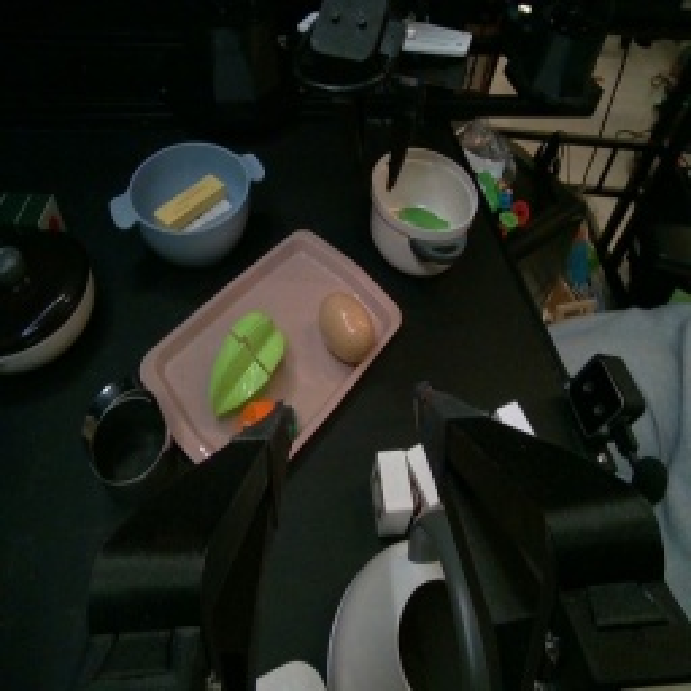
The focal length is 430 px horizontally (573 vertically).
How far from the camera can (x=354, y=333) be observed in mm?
386
